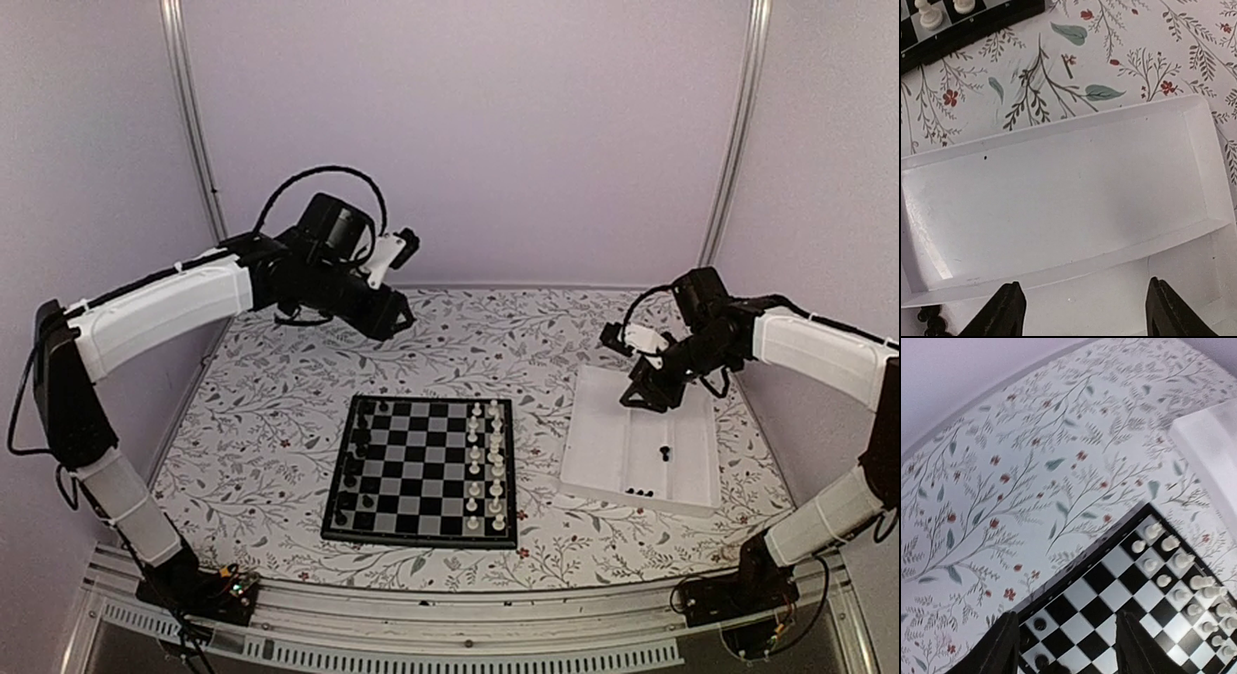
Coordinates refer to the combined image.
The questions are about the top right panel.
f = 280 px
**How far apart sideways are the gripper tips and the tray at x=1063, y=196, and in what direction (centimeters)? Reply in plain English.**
The lateral move that lines the hand up with the tray at x=1063, y=196 is 1.3 centimeters left.

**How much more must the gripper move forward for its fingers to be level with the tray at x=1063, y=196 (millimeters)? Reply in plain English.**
The tray at x=1063, y=196 lies ahead of the gripper tips, along the gripper axis, by 109 millimeters.

